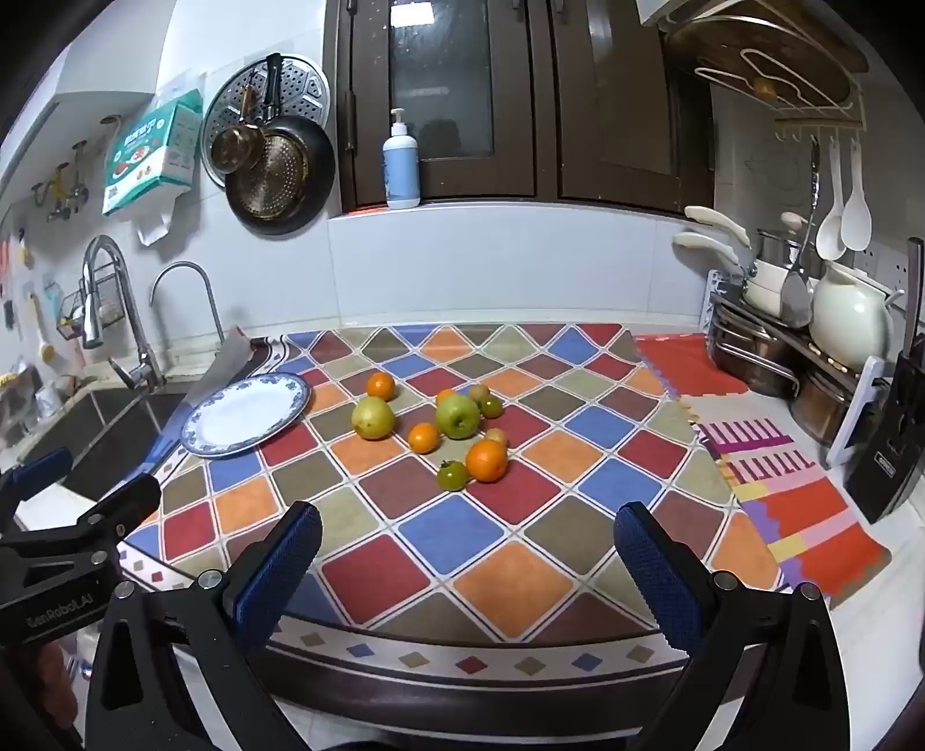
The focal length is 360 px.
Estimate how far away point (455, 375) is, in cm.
53.6
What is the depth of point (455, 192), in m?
0.573
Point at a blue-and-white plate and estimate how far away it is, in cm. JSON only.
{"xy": [255, 408], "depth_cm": 46.8}
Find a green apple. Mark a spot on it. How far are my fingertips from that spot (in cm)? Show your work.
Where the fingertips would meet: pixel (470, 495), depth ≈ 12.9 cm
Green apple: pixel (457, 413), depth ≈ 38.1 cm
Forward = object depth - fingertip depth = 38.1 - 12.9 = 25.2 cm
Right of the fingertips ≈ -1.2 cm
Down from the fingertips ≈ -2.0 cm
Distance = √(forward² + right² + down²) = √(25.2² + (-1.2)² + (-2.0)²) = 25.3 cm
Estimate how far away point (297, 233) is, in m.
0.541
